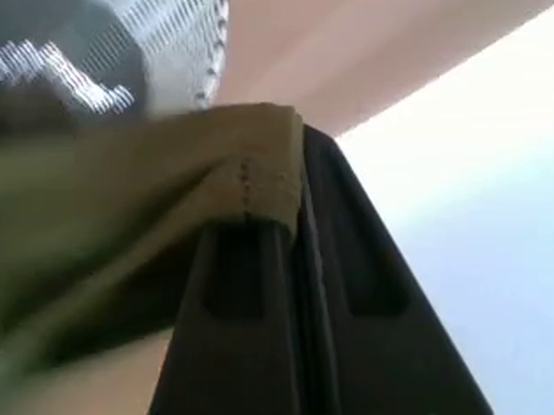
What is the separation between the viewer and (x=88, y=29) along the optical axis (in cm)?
65.9

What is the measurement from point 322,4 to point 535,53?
308 millimetres

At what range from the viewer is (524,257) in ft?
2.439

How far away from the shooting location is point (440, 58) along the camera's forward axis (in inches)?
33.67

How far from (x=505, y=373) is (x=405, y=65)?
0.451 m

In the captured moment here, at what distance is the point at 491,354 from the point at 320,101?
0.471 meters

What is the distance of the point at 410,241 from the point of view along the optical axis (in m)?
0.886

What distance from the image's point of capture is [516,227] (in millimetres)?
762

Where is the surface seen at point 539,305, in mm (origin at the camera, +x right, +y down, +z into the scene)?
(314, 116, 714)

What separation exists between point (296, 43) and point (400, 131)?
0.245 m

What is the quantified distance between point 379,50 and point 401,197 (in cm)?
23.4

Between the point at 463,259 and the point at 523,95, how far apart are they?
242 millimetres

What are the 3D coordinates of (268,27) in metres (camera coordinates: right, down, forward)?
(-0.012, -0.260, 0.811)

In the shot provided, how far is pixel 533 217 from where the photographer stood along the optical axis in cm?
74.9

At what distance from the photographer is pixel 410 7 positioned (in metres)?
0.770

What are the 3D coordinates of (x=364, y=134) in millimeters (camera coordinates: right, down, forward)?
(156, -131, 1023)

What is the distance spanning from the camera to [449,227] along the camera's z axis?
83.9 cm

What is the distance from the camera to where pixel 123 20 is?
0.659 metres
